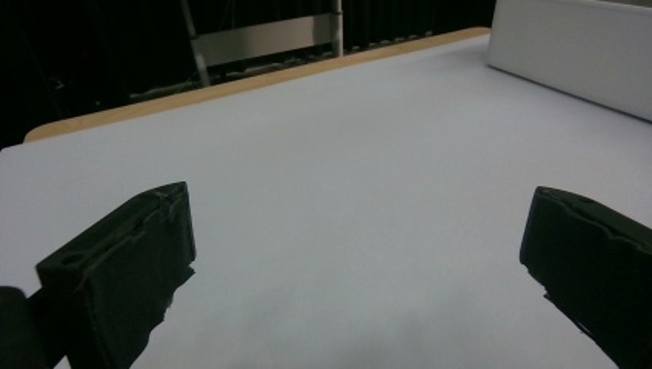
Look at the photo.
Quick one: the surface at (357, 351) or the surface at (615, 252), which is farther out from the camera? The surface at (357, 351)
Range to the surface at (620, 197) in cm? Roughly 24.5 cm
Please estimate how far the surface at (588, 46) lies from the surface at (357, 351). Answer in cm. Roughly 38.1 cm
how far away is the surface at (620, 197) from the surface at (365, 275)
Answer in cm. Roughly 20.4 cm
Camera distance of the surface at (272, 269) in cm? Roughly 20.7 cm
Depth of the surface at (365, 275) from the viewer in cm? Roughly 20.1 cm
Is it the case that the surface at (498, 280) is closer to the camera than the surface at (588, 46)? Yes
